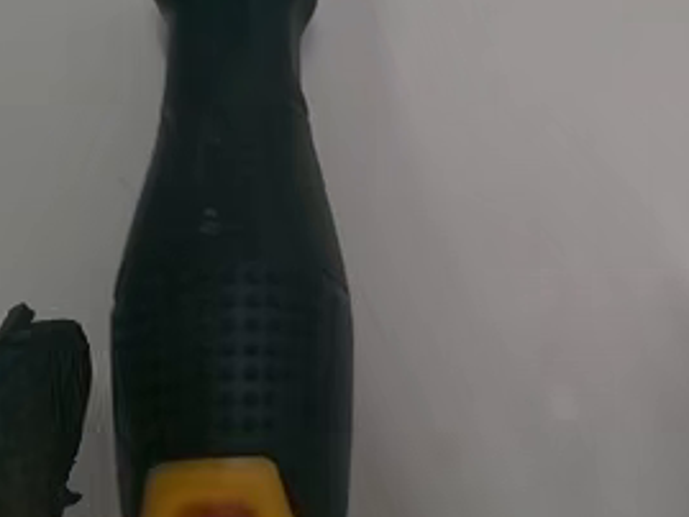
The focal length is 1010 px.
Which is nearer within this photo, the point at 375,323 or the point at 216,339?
the point at 216,339

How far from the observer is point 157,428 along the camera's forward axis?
0.094 meters

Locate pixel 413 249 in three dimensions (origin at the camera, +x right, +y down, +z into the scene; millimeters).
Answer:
(8, -1, 119)

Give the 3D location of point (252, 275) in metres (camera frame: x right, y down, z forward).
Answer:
(-0.009, 0.002, 0.098)

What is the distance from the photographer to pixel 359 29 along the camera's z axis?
0.129 metres

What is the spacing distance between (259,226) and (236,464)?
24 mm

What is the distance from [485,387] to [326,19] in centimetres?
5.2

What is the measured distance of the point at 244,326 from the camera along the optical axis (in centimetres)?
9.6

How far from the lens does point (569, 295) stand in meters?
0.116

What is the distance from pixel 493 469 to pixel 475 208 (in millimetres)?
31

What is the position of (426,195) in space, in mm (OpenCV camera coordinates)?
(10, -8, 121)

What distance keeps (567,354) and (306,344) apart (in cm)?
3.4

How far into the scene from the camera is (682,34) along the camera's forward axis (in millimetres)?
127

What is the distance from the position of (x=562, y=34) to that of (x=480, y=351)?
4.3cm

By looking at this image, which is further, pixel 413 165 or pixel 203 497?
pixel 413 165

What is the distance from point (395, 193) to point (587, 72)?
2.9 centimetres

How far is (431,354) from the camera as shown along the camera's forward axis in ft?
0.377

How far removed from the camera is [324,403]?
97 mm

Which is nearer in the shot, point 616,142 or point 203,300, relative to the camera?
point 203,300

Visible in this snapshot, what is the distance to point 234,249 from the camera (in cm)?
9.9

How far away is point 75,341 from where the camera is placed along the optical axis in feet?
0.342
